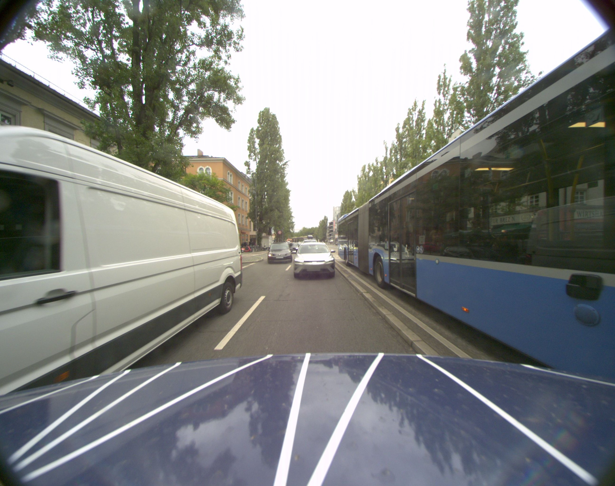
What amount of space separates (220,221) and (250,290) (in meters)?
3.49

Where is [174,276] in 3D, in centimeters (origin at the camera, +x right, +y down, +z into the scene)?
(-187, 43, 300)

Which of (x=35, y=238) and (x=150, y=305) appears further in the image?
(x=150, y=305)

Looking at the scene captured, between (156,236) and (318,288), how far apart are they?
18.9 ft

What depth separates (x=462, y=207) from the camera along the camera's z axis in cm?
577

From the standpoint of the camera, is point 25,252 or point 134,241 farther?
point 134,241

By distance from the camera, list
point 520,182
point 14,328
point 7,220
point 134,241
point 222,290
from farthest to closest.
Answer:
1. point 222,290
2. point 520,182
3. point 134,241
4. point 7,220
5. point 14,328

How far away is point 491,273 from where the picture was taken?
2.38m

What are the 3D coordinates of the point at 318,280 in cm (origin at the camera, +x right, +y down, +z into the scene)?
(40, 148, 914)

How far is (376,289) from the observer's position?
648cm

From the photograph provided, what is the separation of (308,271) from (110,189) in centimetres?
702

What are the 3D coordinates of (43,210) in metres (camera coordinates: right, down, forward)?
(-2.01, -0.27, 1.64)

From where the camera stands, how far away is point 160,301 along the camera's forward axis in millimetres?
2705

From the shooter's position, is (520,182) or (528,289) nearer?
(528,289)

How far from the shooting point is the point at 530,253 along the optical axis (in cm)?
424

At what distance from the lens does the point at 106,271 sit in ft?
6.78

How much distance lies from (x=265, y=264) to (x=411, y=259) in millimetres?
13407

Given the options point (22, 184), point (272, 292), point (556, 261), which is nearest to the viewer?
point (22, 184)

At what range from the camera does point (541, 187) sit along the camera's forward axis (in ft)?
12.3

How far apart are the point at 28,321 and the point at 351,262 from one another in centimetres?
1023

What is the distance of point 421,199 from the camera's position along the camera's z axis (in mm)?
3789

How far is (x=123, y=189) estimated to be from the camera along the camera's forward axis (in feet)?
7.82

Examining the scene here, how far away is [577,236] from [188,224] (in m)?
4.44
